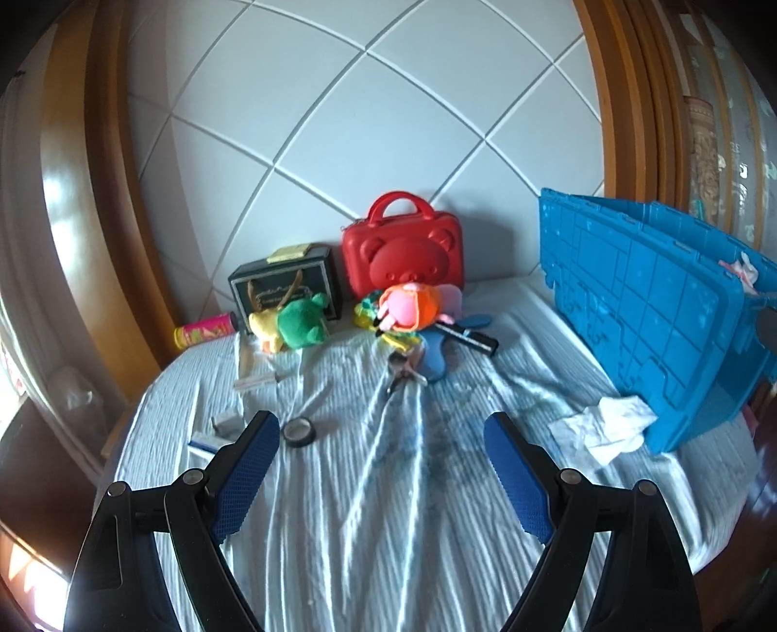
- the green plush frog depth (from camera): 0.634 meters
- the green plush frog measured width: 0.109 meters
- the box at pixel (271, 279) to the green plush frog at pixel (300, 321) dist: 0.159 meters
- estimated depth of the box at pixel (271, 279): 0.699 meters
